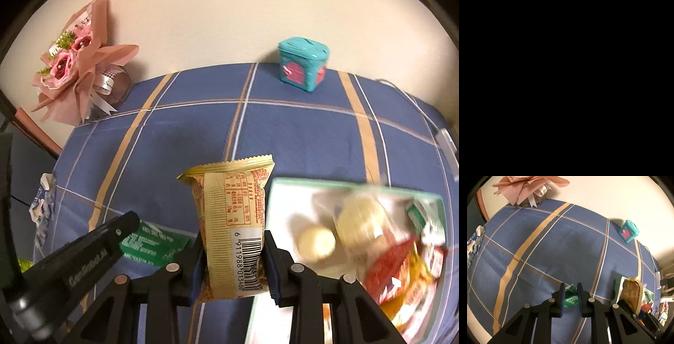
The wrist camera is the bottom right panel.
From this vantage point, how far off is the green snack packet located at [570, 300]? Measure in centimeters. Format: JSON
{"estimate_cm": 12.0}
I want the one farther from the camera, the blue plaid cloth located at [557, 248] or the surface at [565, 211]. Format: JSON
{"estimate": "surface at [565, 211]"}
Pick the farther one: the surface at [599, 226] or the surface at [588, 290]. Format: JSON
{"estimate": "surface at [599, 226]"}
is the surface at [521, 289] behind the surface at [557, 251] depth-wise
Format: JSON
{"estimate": false}
